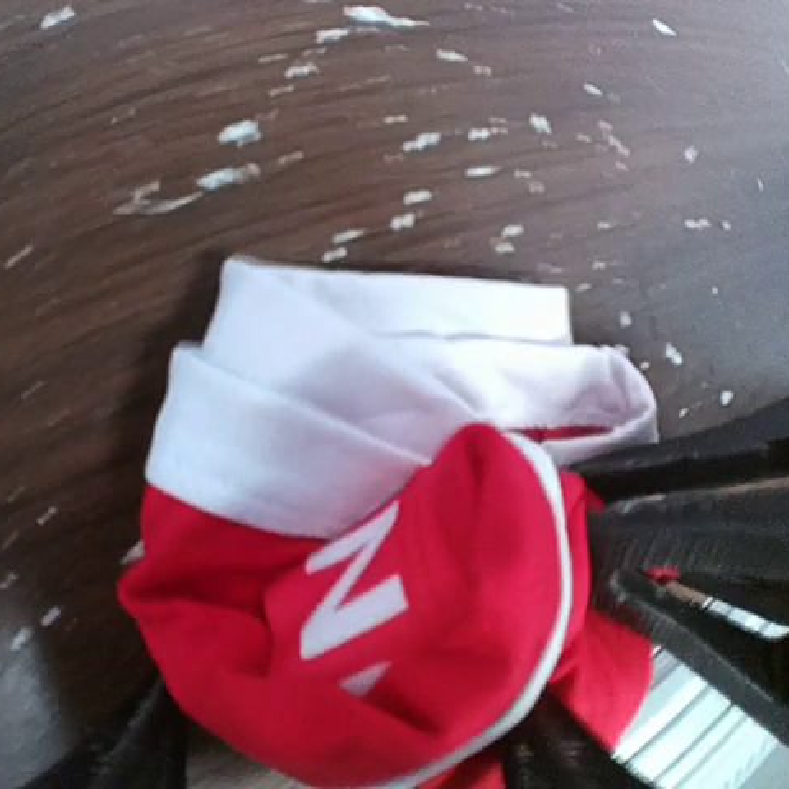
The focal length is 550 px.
<question>Robot: what's my move to the red cloth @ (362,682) in my own frame, on all axes (m)?</question>
<answer>Right 0.003 meters, then up 0.022 meters, then back 0.014 meters</answer>
